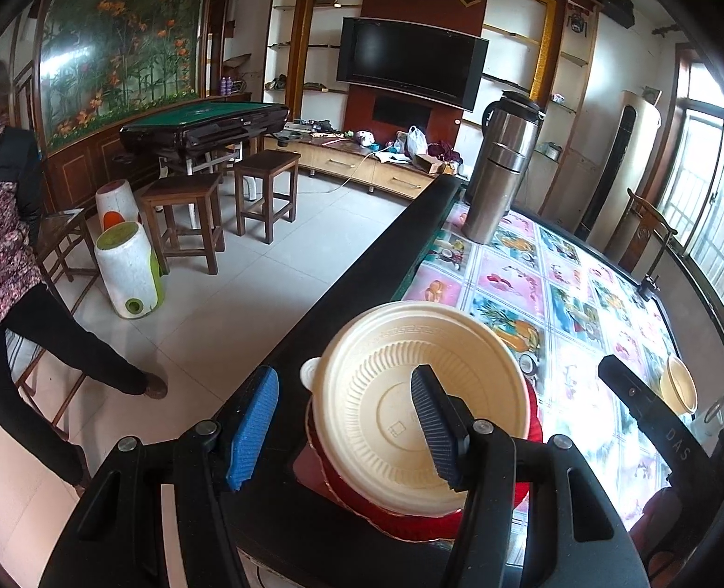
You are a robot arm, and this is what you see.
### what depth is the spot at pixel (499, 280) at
Around 0.429 meters

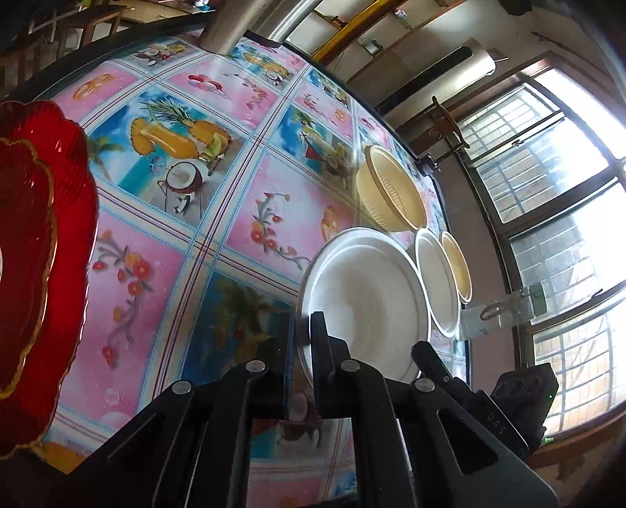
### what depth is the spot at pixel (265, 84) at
Around 0.297 meters

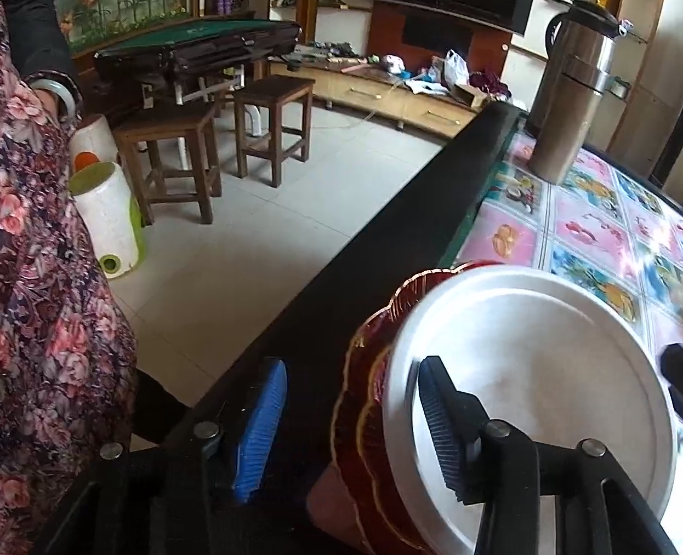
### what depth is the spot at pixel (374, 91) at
Around 2.122 meters

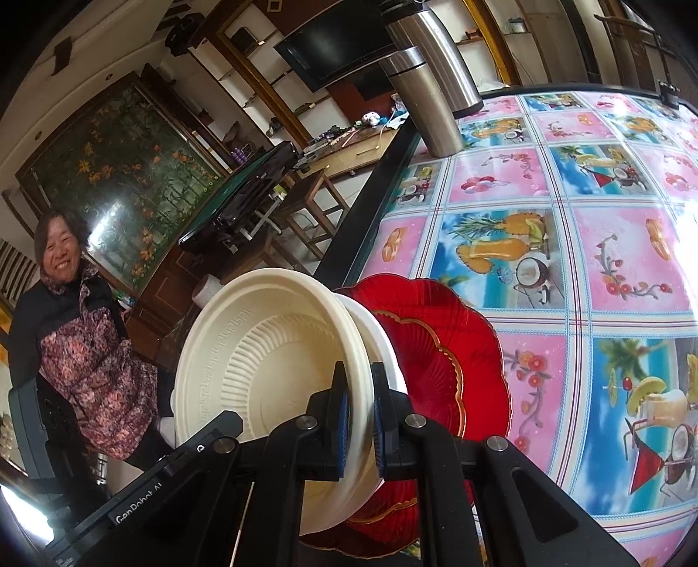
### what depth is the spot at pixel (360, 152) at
Around 2.204 meters

